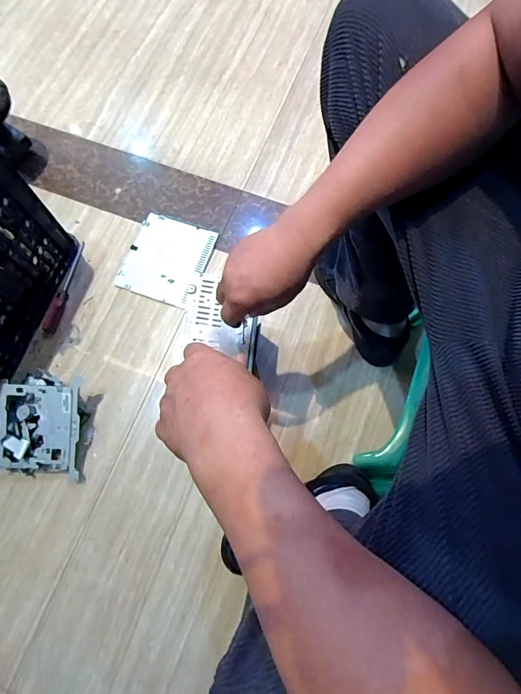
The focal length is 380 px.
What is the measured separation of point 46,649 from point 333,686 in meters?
0.66

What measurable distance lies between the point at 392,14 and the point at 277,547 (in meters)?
0.48

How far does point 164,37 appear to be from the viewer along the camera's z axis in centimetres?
96.6

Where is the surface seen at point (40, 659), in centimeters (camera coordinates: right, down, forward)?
(-35.1, 50.0, 60.3)

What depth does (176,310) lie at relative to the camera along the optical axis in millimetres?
743

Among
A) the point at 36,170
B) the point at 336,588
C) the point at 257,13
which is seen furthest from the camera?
the point at 257,13

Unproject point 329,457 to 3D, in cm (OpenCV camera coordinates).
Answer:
(12.2, 19.6, 66.8)

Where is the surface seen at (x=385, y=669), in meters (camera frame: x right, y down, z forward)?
(0.056, 0.145, 0.170)

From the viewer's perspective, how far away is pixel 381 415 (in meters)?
0.69

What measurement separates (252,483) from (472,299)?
0.27 m

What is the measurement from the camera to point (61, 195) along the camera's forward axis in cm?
81.9

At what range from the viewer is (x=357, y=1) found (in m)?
0.38

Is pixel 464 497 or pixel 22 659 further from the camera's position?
pixel 22 659

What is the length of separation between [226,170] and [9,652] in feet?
3.18

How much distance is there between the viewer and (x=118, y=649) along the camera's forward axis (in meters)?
0.61

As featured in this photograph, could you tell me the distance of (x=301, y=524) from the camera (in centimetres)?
20.4

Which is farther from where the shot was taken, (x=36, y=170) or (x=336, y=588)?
(x=36, y=170)

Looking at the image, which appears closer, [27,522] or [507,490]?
[507,490]

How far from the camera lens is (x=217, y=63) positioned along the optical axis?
0.93 m

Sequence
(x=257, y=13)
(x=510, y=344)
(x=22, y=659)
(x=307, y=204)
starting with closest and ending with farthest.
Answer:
(x=510, y=344)
(x=307, y=204)
(x=22, y=659)
(x=257, y=13)

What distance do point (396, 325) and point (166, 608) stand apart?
600mm

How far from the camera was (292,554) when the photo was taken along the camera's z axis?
197mm

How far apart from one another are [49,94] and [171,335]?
685 mm
